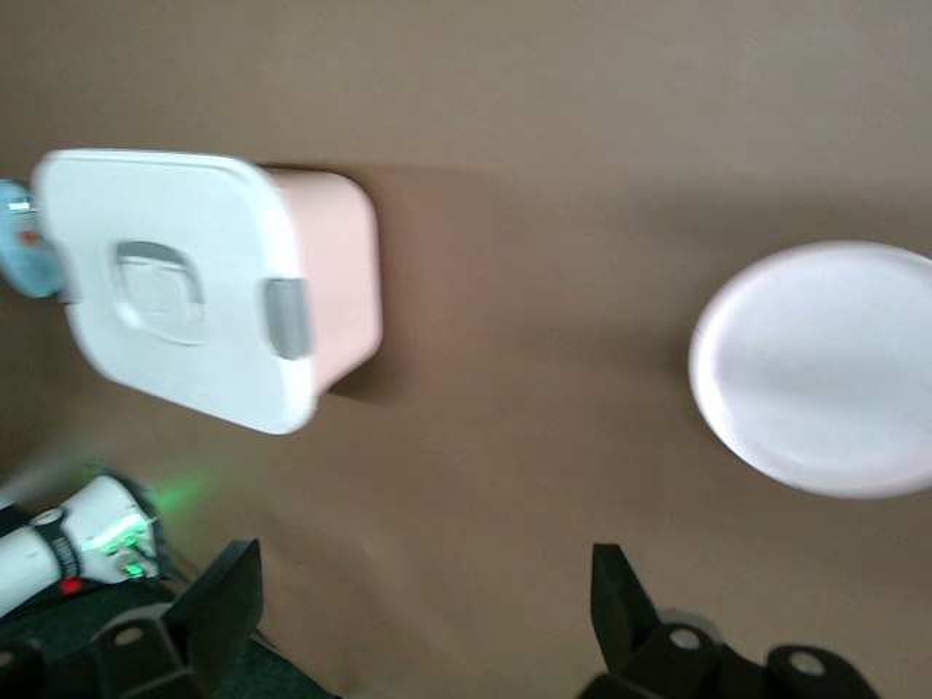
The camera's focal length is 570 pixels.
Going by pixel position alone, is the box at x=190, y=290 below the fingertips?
No.
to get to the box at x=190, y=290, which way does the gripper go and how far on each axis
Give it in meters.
Estimate: 0.228 metres to the left, 0.075 metres up and 0.334 metres forward.
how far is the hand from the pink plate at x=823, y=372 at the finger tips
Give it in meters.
0.361 metres away.
